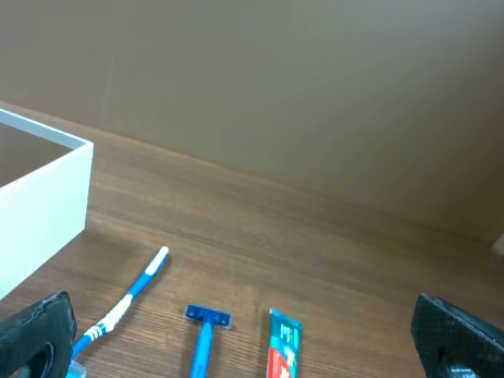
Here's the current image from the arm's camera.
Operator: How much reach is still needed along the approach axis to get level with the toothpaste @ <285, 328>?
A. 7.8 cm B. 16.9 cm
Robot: B.
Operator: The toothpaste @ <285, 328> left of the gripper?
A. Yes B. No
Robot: B.
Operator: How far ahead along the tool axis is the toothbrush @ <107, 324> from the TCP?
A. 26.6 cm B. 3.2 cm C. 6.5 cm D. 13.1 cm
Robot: D.
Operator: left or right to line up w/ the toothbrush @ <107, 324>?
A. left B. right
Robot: A.
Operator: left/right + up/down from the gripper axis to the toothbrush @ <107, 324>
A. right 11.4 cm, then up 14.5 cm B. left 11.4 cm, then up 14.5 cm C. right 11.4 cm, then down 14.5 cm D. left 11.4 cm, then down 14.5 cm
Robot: D.
